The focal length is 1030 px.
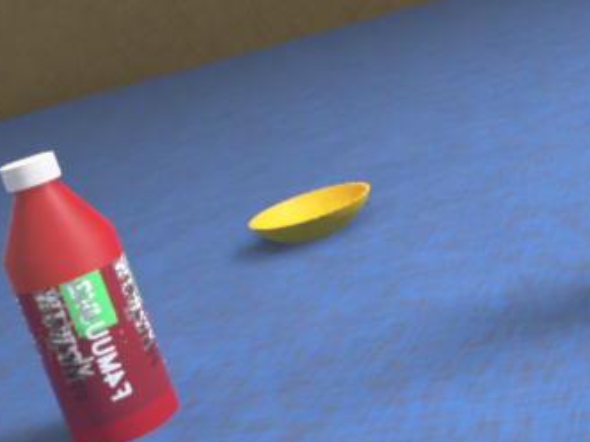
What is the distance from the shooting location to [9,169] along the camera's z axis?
60.0 centimetres

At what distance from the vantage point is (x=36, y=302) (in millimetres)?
602

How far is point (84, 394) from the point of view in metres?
0.61

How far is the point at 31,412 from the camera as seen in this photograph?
2.392 ft

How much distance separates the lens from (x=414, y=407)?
53.0cm

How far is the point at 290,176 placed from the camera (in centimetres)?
126.7

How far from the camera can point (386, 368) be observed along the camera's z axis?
59.2 cm

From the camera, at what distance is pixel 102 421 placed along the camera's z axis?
0.61m

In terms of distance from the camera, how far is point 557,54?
156.3cm
